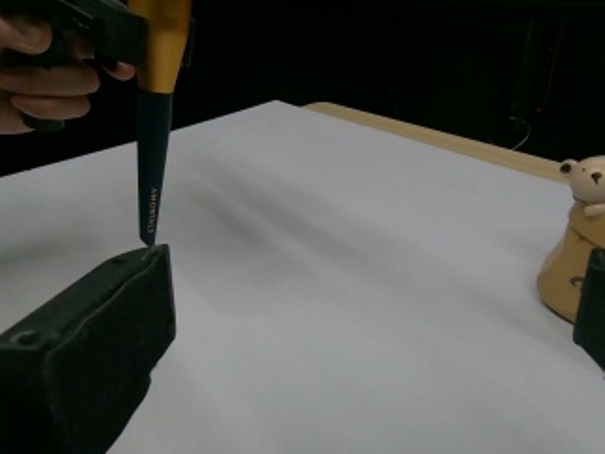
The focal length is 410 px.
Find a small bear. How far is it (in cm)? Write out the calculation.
Position in the image: (602, 174)
Edge pixels: (596, 215), (599, 156)
Size in the image = √((599 − 596)² + (215 − 156)²) = 59 px
Physical size ≈ 3.0 cm
Distance from the camera = focal length × physical size / size in the image = 410 × 3.0 / 59 = 20.8 cm
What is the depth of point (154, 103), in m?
0.213
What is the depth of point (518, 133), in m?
1.635
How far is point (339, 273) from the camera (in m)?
0.302
